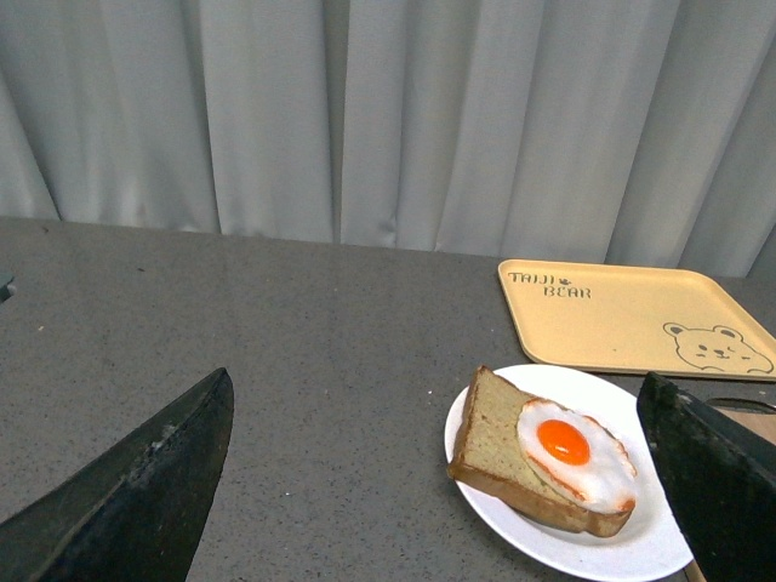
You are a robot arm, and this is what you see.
| tool tip to the slice | 284 mm |
| gripper-frame in-plane gripper move to the egg | 136 mm right, then 225 mm down |
| fingers to the egg forward along the gripper's axis | 183 mm |
